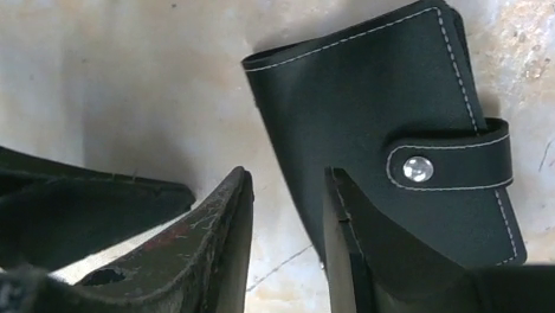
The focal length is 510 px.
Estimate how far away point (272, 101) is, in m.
0.181
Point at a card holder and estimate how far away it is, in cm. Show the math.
Pixel: (370, 115)
Opposite edges: (289, 190), (503, 121)
Apparent size = √((503 - 289)² + (190 - 121)²) = 225 px
Physical size ≈ 8.2 cm
Depth = focal length · physical size / apparent size = 510 · 8.2 / 225 = 18.6 cm
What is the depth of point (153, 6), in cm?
19.3
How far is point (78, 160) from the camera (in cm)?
23.0
